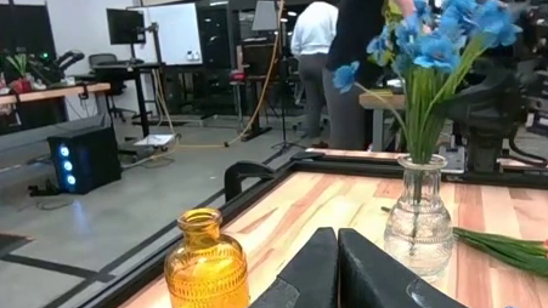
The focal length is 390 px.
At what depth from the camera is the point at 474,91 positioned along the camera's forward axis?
368 millimetres

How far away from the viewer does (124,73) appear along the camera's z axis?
405.1 centimetres

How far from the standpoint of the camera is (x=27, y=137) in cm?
316.0

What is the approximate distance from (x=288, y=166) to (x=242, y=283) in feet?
1.676

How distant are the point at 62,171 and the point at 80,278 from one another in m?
1.527

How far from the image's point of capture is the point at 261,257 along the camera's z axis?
1.587ft

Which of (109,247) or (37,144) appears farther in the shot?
(37,144)

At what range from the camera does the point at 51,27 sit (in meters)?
4.995

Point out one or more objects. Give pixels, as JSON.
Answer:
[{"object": "clear glass vase", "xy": [417, 217]}]

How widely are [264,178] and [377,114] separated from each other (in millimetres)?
1524

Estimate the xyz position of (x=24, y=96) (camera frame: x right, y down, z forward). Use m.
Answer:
(-1.870, -0.429, 3.101)

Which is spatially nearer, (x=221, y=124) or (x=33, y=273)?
(x=33, y=273)

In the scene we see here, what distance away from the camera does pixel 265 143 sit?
14.951 feet

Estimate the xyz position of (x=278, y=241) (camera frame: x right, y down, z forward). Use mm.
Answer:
(7, 119, 525)

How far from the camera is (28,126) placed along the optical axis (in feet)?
10.938

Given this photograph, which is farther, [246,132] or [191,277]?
[246,132]

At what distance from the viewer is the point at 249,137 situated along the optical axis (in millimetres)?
4868

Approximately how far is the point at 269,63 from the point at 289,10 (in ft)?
2.971
